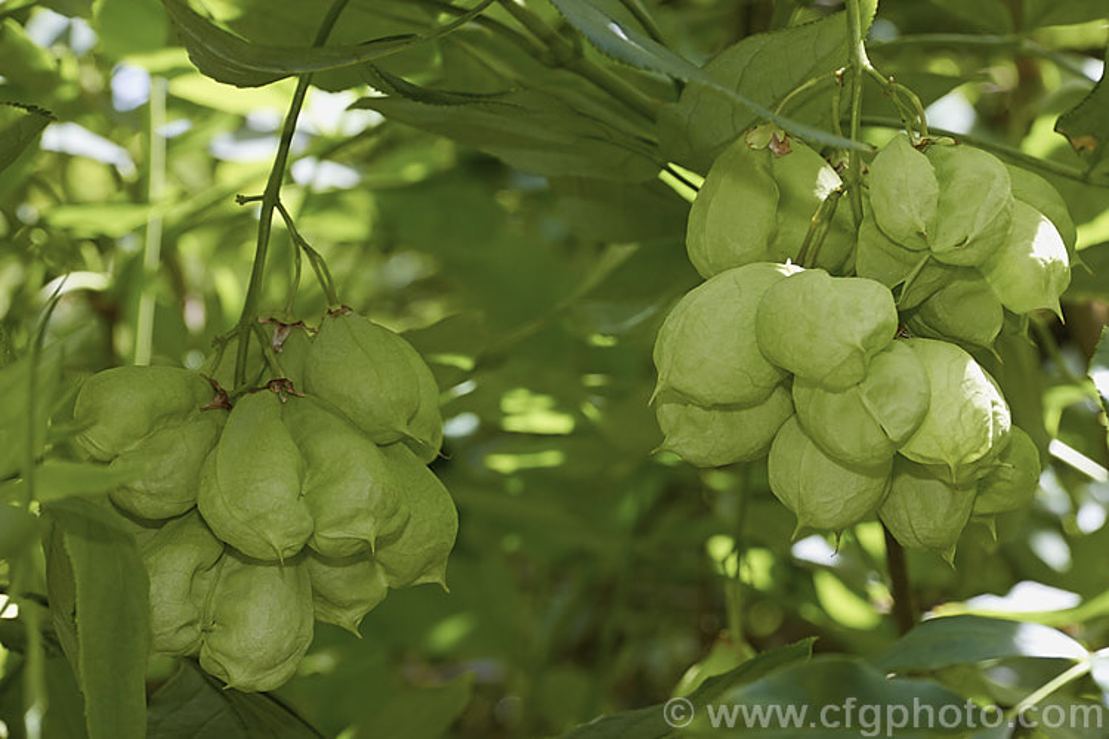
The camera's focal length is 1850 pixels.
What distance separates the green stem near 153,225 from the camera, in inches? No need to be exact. Approximately 28 inches.
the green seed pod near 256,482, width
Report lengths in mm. Just about 27 millimeters.
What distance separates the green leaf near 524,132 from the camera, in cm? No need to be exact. The camera is 54 centimeters from the green leaf near 524,132.
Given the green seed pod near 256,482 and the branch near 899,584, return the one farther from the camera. The more distant is the branch.
